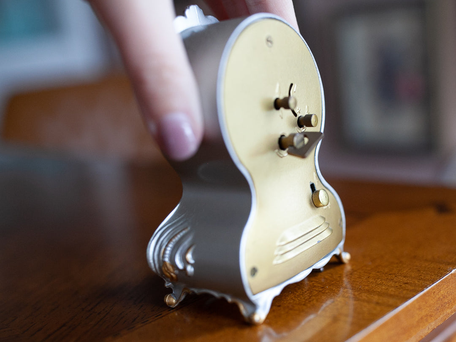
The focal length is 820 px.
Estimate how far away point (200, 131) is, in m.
0.19
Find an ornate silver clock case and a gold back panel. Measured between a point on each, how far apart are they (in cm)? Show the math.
Ornate silver clock case: at (249, 169), depth ≈ 19.6 cm
Gold back panel: at (262, 157), depth ≈ 19.9 cm
Gap across the image ≈ 0.4 cm
Depth gap = 19.9 - 19.6 = 0.3 cm
Distance = sqrt(gap across the image^2 + depth gap^2) = sqrt(0.4^2 + 0.3^2) = 0.5 cm
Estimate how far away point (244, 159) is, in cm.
19.4
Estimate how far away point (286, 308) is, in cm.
20.0
